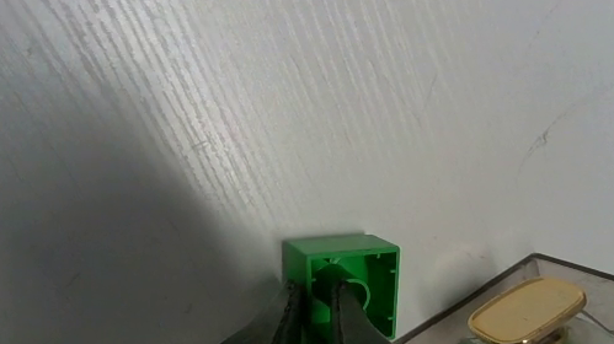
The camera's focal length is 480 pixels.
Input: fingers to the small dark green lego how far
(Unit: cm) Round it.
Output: about 2 centimeters
